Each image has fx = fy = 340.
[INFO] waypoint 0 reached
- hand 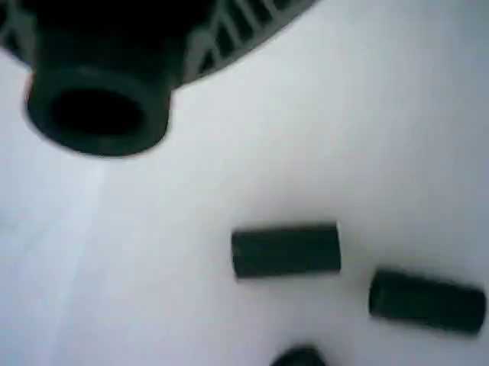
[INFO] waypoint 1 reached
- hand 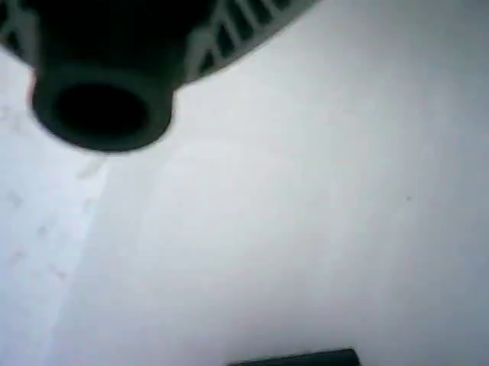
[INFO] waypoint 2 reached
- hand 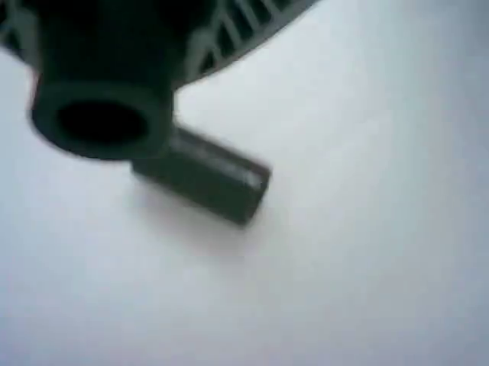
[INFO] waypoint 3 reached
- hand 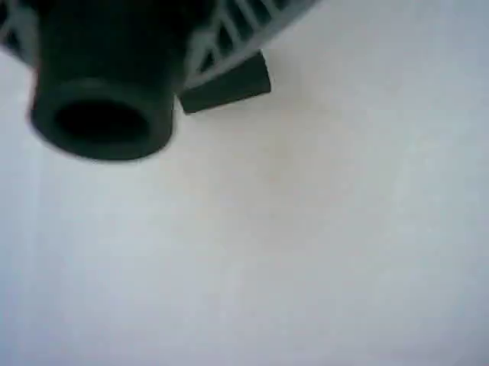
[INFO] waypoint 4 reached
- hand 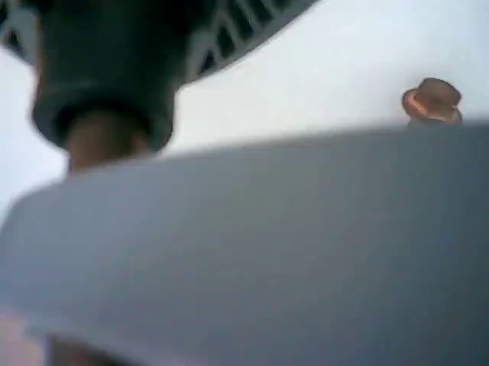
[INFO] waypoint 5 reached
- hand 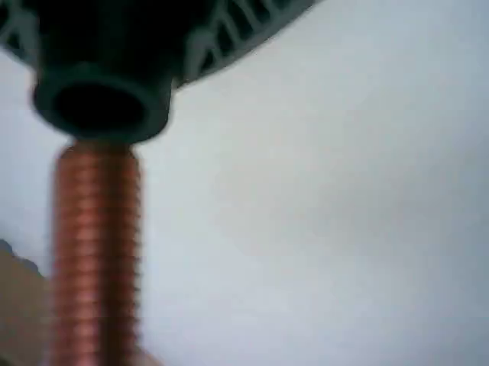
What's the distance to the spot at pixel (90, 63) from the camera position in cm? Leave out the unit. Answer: 6.1
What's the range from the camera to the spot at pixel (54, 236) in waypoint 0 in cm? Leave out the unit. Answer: 24.8
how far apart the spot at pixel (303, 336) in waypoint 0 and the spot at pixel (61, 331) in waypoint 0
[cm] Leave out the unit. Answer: 17.2
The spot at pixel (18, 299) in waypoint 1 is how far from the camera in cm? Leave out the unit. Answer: 24.1
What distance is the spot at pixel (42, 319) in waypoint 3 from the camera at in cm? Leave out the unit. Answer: 28.6
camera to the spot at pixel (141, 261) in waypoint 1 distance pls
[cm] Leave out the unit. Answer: 24.4
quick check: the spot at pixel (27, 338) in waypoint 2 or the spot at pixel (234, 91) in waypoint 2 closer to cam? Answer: spot at pixel (234, 91) in waypoint 2
